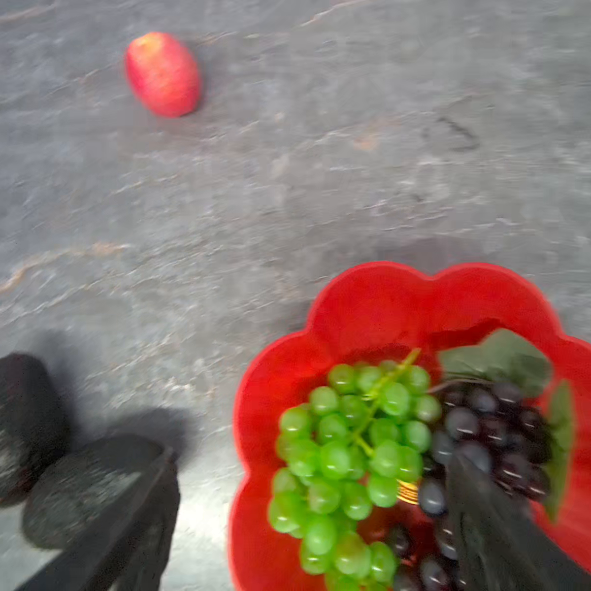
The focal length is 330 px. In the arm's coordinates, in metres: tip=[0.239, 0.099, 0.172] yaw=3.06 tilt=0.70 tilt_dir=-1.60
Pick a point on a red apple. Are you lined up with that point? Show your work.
Red apple: at (163, 72)
Where the gripper would land, going straight down: (313, 418)
Error right in the image: about -0.116 m
Error up in the image: about 0.240 m
Image right, in the arm's axes = (cos(yaw), sin(yaw)) = (cos(3.06), sin(3.06)) = (-0.997, 0.082)
Image up, in the arm's axes = (-sin(yaw), cos(yaw)) = (-0.082, -0.997)
Move = error right * image right + error up * image up = -0.116 * (-0.997, 0.082) + 0.240 * (-0.082, -0.997) = (0.096, -0.249) m
Goal = tip + move = (0.239, 0.099) + (0.096, -0.249) = (0.335, -0.150) m
Distance to move = sqrt(0.096^2 + (-0.249)^2) = 0.267 m
Lined up (within 0.02 m)? 0.267 >= 0.02, so no
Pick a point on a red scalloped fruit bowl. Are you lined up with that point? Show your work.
Red scalloped fruit bowl: at (383, 311)
Where the gripper would land, going straight down: (313, 418)
Error right in the image: about 0.049 m
Error up in the image: about 0.065 m
Image right, in the arm's axes = (cos(yaw), sin(yaw)) = (cos(3.06), sin(3.06)) = (-0.997, 0.082)
Image up, in the arm's axes = (-sin(yaw), cos(yaw)) = (-0.082, -0.997)
Move = error right * image right + error up * image up = 0.049 * (-0.997, 0.082) + 0.065 * (-0.082, -0.997) = (-0.054, -0.061) m
Goal = tip + move = (0.239, 0.099) + (-0.054, -0.061) = (0.185, 0.038) m
Distance to move = sqrt((-0.054)^2 + (-0.061)^2) = 0.081 m
Lined up (within 0.02 m)? 0.081 >= 0.02, so no
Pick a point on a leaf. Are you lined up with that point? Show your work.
Leaf: at (560, 417)
Where the gripper would land, going straight down: (313, 418)
Error right in the image: about 0.145 m
Error up in the image: about 0.001 m
Image right, in the arm's axes = (cos(yaw), sin(yaw)) = (cos(3.06), sin(3.06)) = (-0.997, 0.082)
Image up, in the arm's axes = (-sin(yaw), cos(yaw)) = (-0.082, -0.997)
Move = error right * image right + error up * image up = 0.145 * (-0.997, 0.082) + 0.001 * (-0.082, -0.997) = (-0.145, 0.011) m
Goal = tip + move = (0.239, 0.099) + (-0.145, 0.011) = (0.094, 0.110) m
Distance to move = sqrt((-0.145)^2 + 0.011^2) = 0.145 m
Lined up (within 0.02 m)? 0.145 >= 0.02, so no
